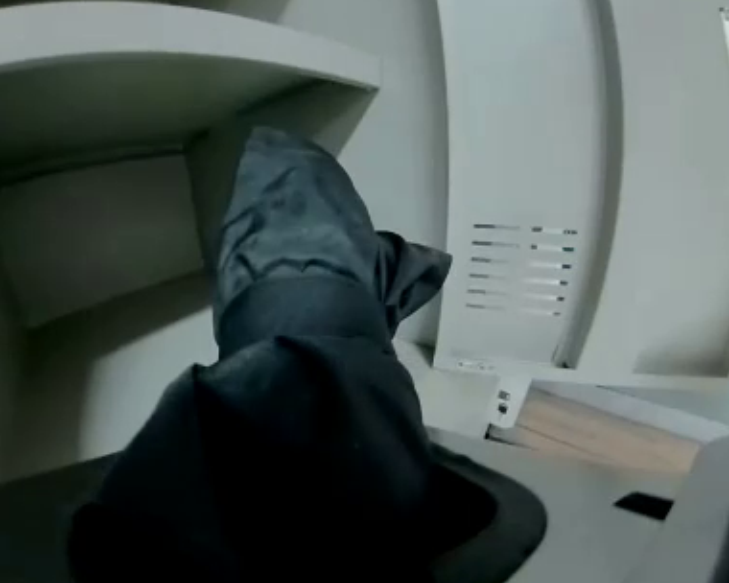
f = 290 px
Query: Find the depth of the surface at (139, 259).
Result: Close to 344 millimetres.
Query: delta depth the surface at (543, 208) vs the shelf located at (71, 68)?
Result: Approximately 107 millimetres.
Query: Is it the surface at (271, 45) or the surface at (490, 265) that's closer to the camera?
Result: The surface at (271, 45) is nearer.
